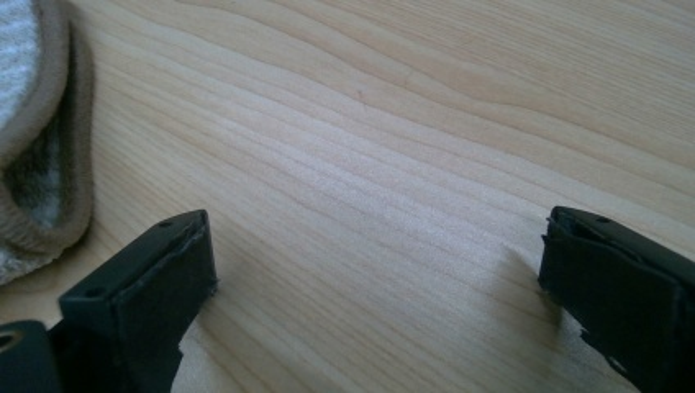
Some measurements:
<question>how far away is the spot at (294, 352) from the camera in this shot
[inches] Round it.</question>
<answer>About 3 inches</answer>
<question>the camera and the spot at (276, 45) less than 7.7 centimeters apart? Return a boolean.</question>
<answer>False</answer>
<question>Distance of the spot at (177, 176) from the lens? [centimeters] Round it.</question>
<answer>About 11 centimeters</answer>
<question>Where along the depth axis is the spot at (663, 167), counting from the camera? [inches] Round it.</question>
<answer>About 5 inches</answer>
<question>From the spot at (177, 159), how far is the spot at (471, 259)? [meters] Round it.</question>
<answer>About 0.10 meters</answer>
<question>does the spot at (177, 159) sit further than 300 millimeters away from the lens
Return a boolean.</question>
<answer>False</answer>
